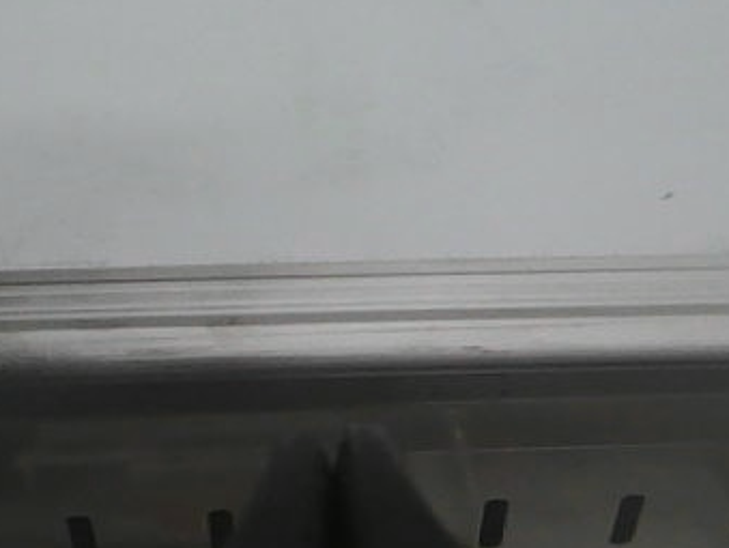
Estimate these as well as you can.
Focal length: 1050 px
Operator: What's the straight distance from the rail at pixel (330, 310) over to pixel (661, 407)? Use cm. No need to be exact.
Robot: Roughly 7 centimeters
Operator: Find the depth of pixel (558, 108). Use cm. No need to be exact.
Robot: Roughly 21 centimeters
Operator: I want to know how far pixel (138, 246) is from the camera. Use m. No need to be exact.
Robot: Roughly 0.20 meters
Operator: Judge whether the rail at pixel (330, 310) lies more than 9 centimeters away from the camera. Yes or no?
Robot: Yes
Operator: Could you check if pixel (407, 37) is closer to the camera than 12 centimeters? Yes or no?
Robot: No
